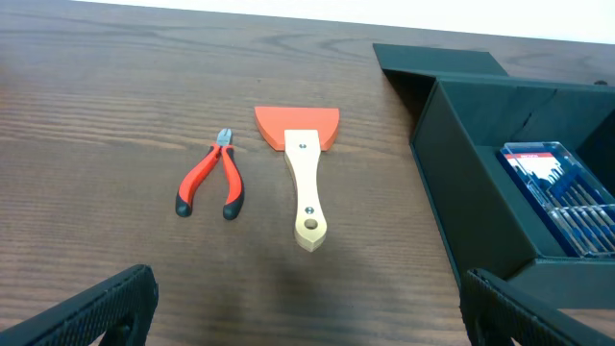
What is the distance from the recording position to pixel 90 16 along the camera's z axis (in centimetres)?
48.6

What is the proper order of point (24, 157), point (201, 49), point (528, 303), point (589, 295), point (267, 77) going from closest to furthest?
point (528, 303) → point (589, 295) → point (24, 157) → point (267, 77) → point (201, 49)

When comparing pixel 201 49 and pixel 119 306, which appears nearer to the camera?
pixel 119 306

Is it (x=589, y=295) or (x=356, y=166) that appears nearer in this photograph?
(x=589, y=295)

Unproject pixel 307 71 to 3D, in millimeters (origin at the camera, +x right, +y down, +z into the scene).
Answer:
(-4, -140, 428)

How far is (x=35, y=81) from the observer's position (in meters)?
0.362

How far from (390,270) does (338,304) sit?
50mm

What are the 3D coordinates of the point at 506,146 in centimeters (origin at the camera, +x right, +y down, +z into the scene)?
(21.1, -2.9, 33.3)

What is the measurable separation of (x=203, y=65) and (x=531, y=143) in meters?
0.409

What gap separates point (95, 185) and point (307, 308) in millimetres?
210

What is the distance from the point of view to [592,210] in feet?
0.922

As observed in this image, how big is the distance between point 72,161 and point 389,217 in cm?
29.3

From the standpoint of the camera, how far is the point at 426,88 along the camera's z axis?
1.377 feet

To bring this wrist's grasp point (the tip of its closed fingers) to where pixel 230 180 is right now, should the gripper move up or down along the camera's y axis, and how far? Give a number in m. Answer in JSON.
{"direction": "up", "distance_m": 0.028}

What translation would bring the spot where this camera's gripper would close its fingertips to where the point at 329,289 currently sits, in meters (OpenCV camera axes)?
(0.014, 0.050, 0.130)

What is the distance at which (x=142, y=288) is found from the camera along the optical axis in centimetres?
8.9

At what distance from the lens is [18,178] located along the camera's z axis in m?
0.268

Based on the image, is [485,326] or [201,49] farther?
[201,49]

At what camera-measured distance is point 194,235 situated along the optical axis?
0.804ft

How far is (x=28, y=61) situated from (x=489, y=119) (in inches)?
21.61

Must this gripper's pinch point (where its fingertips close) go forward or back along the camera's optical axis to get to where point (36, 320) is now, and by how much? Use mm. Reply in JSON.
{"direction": "back", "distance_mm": 34}

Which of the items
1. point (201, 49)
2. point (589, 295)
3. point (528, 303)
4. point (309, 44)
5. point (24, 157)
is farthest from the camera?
point (309, 44)

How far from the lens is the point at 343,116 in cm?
36.7

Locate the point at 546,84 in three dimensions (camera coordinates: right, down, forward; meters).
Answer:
(0.226, -0.086, 0.296)

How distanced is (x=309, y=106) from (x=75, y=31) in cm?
37.3

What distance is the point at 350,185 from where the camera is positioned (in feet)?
0.971

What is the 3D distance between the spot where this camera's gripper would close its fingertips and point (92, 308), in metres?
0.055
